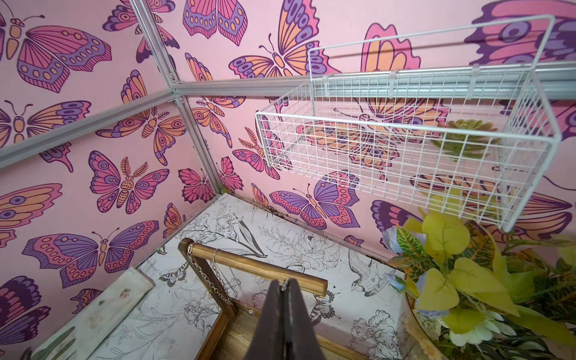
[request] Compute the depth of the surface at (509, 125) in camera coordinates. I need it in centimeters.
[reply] 23.8 centimeters
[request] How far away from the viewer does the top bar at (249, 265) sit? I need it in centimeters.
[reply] 27.6 centimeters
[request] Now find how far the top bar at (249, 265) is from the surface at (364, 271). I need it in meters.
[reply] 0.340 meters
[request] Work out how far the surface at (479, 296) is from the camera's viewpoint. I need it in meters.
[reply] 0.192 meters
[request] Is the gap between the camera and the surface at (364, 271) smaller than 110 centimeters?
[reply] yes
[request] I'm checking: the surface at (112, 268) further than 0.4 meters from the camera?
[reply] yes
